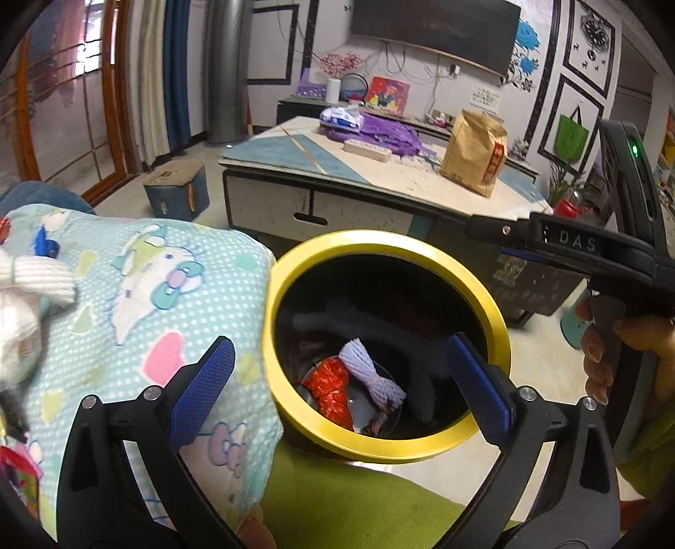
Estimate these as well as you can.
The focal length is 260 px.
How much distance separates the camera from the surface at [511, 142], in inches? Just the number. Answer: 62.7
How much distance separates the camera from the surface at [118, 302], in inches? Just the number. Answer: 5.6
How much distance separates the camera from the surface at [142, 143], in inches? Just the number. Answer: 53.7
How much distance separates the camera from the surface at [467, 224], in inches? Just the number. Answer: 6.5
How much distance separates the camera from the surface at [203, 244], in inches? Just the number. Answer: 7.9
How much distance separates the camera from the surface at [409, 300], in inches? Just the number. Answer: 14.5
